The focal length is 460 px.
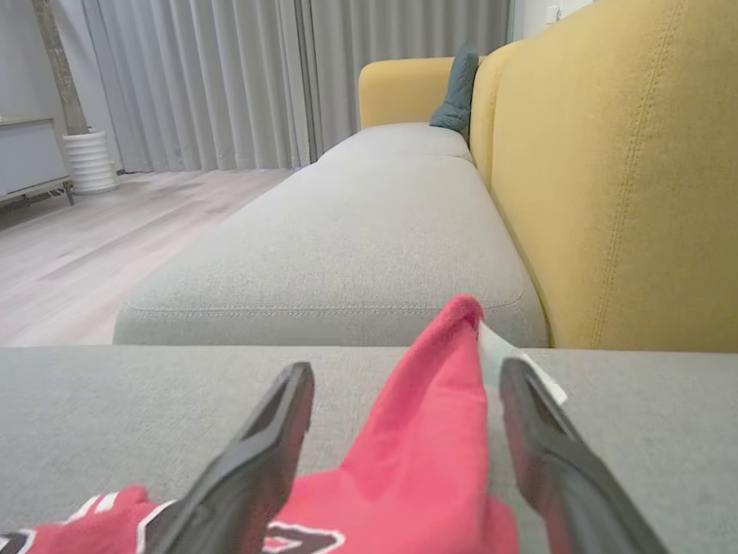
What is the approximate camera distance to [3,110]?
9.624 feet

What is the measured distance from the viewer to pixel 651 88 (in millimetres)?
397

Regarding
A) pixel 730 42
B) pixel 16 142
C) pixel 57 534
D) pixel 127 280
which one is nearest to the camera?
pixel 57 534

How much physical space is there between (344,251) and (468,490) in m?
0.511

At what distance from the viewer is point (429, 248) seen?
0.652 metres

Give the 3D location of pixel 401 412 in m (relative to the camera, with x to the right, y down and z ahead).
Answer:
(0.016, 0.067, 0.221)

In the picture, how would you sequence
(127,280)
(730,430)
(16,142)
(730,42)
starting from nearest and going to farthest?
(730,430)
(730,42)
(127,280)
(16,142)

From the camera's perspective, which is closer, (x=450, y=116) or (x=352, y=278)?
(x=352, y=278)

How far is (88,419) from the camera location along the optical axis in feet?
0.995

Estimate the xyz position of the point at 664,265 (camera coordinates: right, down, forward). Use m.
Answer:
(0.279, -0.012, 0.423)

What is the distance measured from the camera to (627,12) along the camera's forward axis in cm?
45.4

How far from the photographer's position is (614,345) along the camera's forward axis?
18.49 inches

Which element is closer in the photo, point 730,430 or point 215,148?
point 730,430

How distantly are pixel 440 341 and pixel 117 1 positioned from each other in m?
4.299

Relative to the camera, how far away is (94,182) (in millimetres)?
3238

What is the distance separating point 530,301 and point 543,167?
21.9 cm

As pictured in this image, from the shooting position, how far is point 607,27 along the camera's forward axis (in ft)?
1.596

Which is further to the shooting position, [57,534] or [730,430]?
[730,430]

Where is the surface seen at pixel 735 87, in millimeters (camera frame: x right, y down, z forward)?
(293, -153, 365)

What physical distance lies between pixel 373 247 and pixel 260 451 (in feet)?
1.890

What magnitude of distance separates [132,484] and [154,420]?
0.060 metres

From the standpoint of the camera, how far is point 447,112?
2303mm

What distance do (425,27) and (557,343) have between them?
3.336 m
